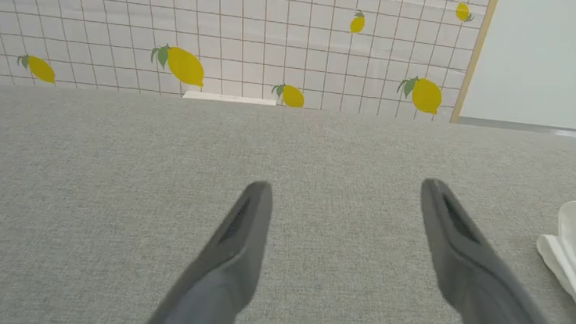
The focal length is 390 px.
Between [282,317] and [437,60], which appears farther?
[437,60]

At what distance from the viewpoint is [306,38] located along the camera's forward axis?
0.893m

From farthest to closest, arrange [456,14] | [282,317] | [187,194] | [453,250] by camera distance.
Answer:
1. [456,14]
2. [187,194]
3. [282,317]
4. [453,250]

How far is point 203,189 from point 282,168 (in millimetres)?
68

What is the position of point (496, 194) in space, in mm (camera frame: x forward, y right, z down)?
(318, 183, 28)

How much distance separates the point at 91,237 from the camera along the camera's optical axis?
25.3 cm

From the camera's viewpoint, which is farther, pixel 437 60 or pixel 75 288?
pixel 437 60

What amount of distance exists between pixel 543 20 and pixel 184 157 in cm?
110.1

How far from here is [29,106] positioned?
0.410 metres

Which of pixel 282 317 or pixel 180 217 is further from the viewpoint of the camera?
pixel 180 217

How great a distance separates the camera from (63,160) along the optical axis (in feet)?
1.061

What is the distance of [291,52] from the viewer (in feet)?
3.003

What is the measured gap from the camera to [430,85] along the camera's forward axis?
93.3 centimetres

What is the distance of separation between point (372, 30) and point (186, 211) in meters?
0.735

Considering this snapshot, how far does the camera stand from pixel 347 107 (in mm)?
982

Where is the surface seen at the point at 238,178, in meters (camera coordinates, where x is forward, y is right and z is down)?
(0.312, -0.039, 0.013)

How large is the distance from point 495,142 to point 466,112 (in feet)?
2.687

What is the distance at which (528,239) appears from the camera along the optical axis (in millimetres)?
271

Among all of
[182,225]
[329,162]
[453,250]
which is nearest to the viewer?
[453,250]

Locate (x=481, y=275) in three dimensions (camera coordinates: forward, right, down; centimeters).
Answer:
(7.7, 4.1, 2.4)

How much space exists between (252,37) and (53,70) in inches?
19.54

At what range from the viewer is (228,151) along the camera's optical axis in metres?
0.346

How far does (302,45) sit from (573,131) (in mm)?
960
